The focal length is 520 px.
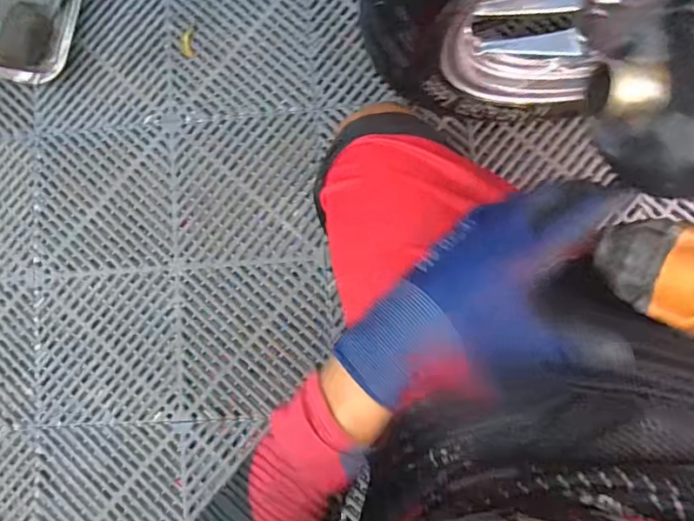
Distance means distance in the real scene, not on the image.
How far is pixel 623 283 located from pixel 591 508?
0.133 metres

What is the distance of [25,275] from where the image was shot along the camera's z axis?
0.680 meters

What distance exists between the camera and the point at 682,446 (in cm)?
35.1

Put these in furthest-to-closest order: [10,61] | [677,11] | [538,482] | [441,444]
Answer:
[10,61], [441,444], [538,482], [677,11]

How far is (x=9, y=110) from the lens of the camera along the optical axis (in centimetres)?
69.4

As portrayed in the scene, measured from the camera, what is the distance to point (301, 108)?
0.684m

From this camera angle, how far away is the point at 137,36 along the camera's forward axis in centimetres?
69.6

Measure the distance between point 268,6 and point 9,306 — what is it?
541 mm

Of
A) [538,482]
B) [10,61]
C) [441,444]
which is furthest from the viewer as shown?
[10,61]

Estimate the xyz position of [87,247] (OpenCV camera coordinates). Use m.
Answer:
(-0.353, -0.019, 0.681)

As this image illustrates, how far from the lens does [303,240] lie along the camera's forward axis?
0.686 m

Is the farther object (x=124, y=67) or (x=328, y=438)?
(x=124, y=67)

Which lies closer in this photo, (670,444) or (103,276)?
(670,444)

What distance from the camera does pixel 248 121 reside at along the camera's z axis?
0.683m

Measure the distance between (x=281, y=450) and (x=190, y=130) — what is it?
0.484 meters

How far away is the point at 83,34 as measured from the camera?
0.680 meters

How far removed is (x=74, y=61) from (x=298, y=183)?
1.172ft

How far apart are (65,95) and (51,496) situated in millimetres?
535

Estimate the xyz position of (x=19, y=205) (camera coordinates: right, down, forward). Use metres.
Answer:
(-0.456, -0.077, 0.687)

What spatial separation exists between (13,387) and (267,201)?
0.421 meters

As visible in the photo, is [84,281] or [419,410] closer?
[419,410]

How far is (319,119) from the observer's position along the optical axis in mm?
682

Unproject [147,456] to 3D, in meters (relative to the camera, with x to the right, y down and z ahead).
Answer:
(-0.259, 0.250, 0.671)
